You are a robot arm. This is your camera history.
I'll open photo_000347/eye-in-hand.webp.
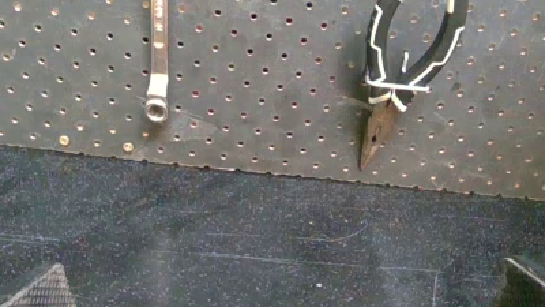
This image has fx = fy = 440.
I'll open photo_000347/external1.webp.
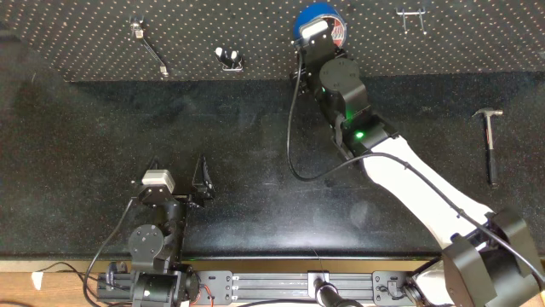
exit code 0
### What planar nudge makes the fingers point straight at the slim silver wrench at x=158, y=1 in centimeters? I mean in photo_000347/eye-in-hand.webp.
Shift 9.6 cm left and 1.4 cm up.

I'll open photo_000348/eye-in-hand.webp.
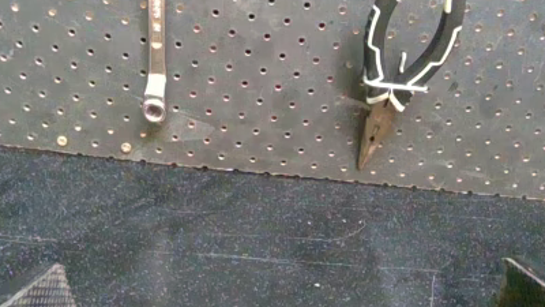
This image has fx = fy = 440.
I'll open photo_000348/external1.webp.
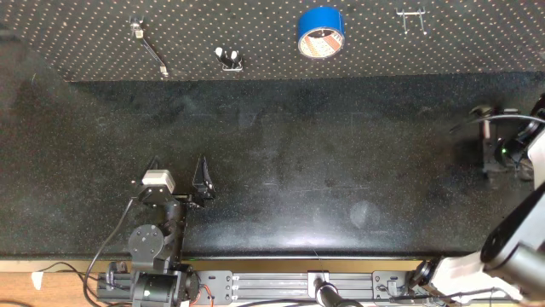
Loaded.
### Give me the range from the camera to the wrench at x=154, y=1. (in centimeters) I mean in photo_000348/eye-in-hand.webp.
About 30.8 cm.

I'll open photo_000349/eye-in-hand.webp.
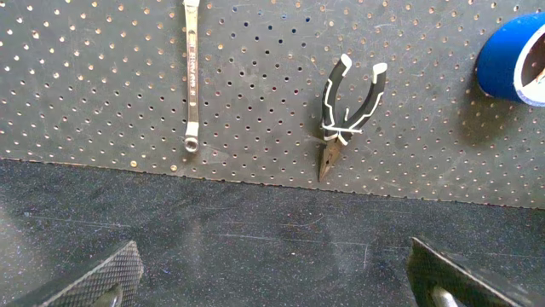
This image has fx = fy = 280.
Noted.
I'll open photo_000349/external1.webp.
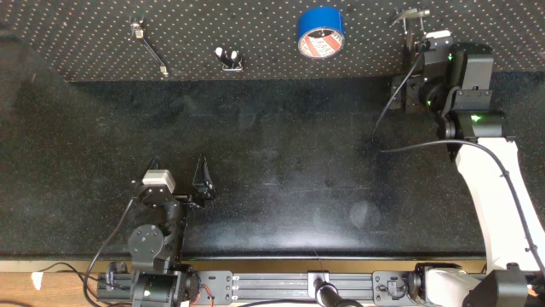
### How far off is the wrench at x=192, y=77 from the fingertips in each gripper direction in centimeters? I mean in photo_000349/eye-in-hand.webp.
About 9.9 cm left, 1.4 cm up and 23.7 cm forward.

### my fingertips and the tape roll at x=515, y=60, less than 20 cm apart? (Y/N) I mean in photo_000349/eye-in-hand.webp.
N

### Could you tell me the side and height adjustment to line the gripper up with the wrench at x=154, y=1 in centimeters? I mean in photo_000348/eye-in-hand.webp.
Shift 9.8 cm left and 1.4 cm up.

